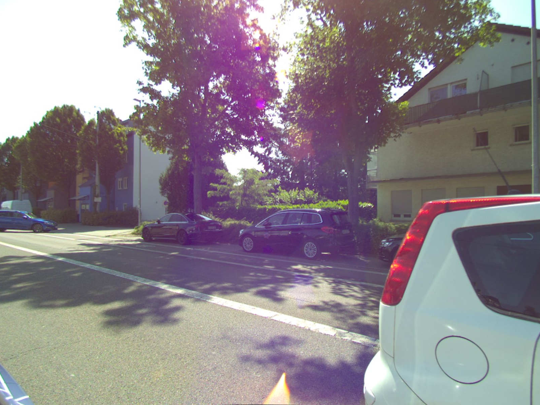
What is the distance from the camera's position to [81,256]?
1052cm

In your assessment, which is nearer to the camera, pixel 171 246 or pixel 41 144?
pixel 171 246

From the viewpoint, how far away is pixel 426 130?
18.7 metres

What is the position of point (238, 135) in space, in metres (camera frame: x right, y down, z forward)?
(-1.86, -3.83, 19.66)

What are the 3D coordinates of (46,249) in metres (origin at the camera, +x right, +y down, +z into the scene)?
(-8.34, 1.70, 12.36)

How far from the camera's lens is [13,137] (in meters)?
53.3

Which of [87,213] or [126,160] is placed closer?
[87,213]

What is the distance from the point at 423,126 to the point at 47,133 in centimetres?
3790

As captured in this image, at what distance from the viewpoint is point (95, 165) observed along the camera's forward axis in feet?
105

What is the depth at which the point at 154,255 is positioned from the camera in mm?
11301

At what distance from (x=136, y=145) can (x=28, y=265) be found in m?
27.8

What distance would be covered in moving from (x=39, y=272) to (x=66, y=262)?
141 centimetres

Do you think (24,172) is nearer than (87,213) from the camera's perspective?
No

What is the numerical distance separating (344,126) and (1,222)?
23.5m

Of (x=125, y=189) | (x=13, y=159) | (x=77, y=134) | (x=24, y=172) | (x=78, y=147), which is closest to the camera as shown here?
(x=78, y=147)

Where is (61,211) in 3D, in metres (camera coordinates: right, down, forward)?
(-22.97, 0.97, 36.57)

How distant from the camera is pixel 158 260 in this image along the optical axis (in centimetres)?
1009

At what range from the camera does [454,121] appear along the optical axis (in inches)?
670

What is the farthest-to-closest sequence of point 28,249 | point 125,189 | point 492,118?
point 125,189
point 492,118
point 28,249

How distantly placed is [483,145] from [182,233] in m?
15.1

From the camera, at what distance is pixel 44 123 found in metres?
37.6

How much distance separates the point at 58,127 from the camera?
3696 cm

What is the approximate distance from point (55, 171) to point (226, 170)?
22552mm
